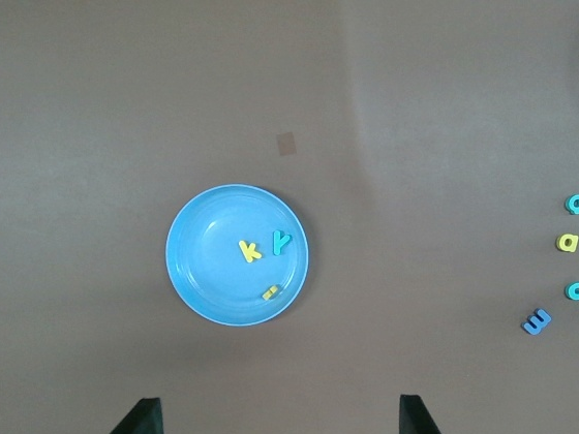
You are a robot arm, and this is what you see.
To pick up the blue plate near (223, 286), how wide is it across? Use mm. About 196 millimetres.
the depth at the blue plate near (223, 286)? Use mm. About 575 millimetres.
